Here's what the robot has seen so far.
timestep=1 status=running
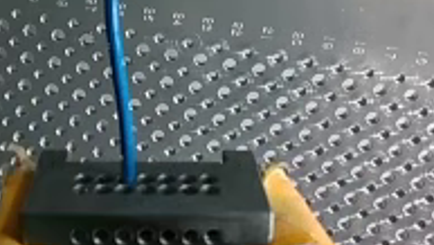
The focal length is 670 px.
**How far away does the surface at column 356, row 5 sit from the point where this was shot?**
0.448 m

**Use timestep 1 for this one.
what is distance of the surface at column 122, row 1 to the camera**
0.447 m

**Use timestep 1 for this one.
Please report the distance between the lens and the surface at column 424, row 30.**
0.453 m

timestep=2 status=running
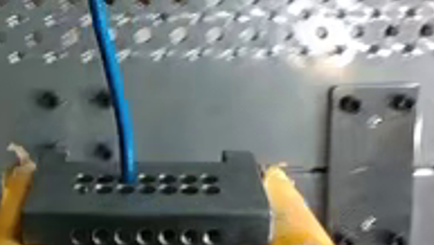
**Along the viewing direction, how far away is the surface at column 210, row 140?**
0.390 m

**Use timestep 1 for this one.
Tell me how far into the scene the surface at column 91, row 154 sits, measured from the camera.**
0.483 m

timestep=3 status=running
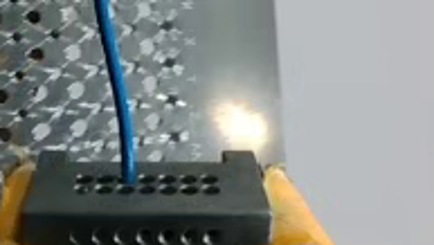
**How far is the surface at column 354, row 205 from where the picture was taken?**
0.406 m

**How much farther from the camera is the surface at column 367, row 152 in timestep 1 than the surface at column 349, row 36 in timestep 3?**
0.084 m

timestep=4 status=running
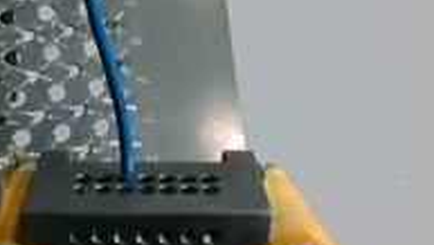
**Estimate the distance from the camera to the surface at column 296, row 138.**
0.370 m

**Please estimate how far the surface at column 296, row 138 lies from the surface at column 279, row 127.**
0.011 m

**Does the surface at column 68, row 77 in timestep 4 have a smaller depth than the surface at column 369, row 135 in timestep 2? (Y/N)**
Y

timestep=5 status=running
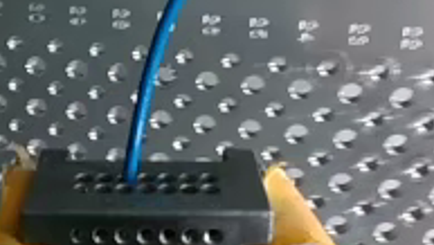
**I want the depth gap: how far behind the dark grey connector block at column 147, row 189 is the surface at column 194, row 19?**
0.175 m

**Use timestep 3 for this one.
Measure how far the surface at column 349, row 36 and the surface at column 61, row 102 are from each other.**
0.168 m

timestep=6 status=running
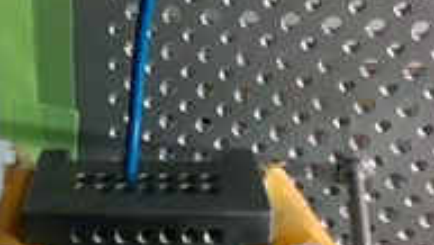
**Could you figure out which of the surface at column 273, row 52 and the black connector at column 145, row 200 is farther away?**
The surface at column 273, row 52

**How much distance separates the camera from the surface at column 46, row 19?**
0.356 m

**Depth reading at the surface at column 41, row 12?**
0.355 m

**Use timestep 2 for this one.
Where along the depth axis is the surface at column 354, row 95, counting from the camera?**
0.395 m

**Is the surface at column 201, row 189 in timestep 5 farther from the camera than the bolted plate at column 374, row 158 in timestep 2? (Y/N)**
N

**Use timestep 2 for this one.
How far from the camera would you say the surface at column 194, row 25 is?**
0.375 m

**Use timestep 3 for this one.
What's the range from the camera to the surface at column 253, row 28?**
0.371 m

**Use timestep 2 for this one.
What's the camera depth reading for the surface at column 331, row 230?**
0.409 m

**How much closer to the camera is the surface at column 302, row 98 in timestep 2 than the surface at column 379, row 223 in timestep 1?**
0.104 m

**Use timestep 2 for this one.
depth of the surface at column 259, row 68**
0.387 m

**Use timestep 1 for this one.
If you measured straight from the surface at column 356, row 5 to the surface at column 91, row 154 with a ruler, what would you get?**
0.208 m

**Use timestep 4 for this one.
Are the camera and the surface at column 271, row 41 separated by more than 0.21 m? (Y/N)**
Y

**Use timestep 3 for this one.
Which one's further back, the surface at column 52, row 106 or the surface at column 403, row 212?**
The surface at column 403, row 212

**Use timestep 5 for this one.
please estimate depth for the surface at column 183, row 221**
0.108 m

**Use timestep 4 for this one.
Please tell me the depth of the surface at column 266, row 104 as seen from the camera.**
0.364 m

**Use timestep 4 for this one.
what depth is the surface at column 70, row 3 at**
0.325 m

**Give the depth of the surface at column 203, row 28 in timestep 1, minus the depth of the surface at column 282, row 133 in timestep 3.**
0.074 m

